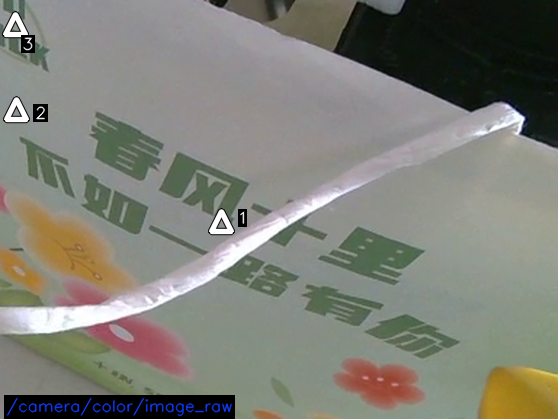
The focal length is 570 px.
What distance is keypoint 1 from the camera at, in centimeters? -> 14.3 cm
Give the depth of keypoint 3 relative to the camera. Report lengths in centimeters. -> 11.7 cm
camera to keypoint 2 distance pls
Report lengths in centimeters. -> 14.1 cm
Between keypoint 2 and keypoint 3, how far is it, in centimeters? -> 3.0 cm
